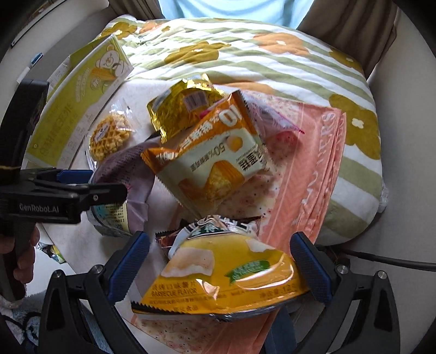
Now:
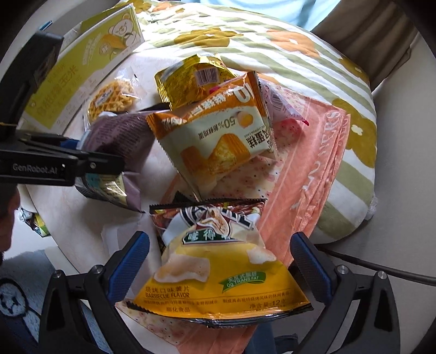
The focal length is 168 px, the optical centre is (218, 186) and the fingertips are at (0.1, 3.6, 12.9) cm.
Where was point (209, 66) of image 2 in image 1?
[196, 90]
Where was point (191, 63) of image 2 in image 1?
[178, 90]
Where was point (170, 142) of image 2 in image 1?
[167, 175]
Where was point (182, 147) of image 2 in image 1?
[178, 179]
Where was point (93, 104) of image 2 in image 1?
[93, 140]
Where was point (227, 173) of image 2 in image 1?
[227, 197]
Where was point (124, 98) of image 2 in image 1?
[121, 132]
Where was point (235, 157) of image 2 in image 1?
[230, 183]
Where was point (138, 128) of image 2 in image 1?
[136, 161]
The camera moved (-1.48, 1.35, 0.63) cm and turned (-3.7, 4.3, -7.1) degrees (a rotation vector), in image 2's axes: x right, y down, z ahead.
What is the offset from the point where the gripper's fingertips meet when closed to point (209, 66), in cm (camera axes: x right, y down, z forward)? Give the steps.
In image 1: (196, 90)
Lens distortion: large, but it mostly cancels out here
Corrected for the turn = (196, 90) rotated by (3.7, -4.3, 7.1) degrees = (195, 71)
Disparity in x = 195 - 209 = -14 px
Pixels from centre = 195 - 218 = -23 px
Depth = (focal length * move right - pixels from centre * move ahead) / disparity = (168 * (-1.48) - (-23) * 0.63) / (-14) = (-248.64 - (-14.49)) / (-14) = -234.15 / (-14) = 16.7 cm
Right of the camera: about -1.1 cm
Down from the camera: about -14.7 cm
Offset = (right, down, depth) - fingertips = (-1.1, -14.7, 16.7) - (0.1, 3.6, 12.9) = (-1.2, -18.3, 3.8) cm
If I closed now, would that point be between the fingertips? no
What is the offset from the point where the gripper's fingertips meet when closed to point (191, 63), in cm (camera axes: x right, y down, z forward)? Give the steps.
In image 1: (178, 90)
Lens distortion: too large to triangulate
Estimated depth: about 17.4 cm
Right of the camera: about -3.5 cm
Down from the camera: about -16.0 cm
Offset = (right, down, depth) - fingertips = (-3.5, -16.0, 17.4) - (0.1, 3.6, 12.9) = (-3.6, -19.6, 4.5) cm
If I closed now, would that point be between the fingertips? no
